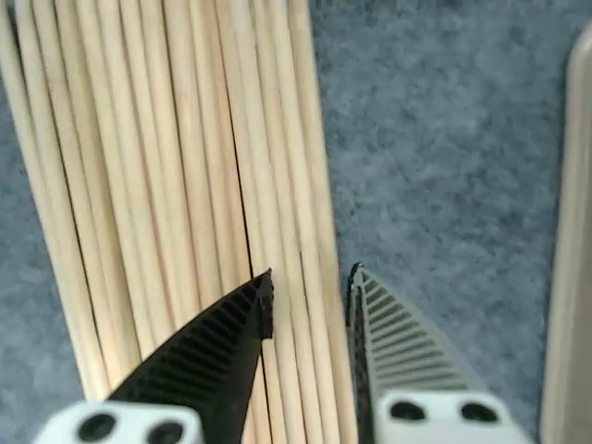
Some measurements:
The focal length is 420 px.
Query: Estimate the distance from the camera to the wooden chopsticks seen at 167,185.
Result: 12.6 centimetres.
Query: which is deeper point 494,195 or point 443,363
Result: Point 494,195.
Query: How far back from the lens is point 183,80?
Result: 11.8 centimetres.
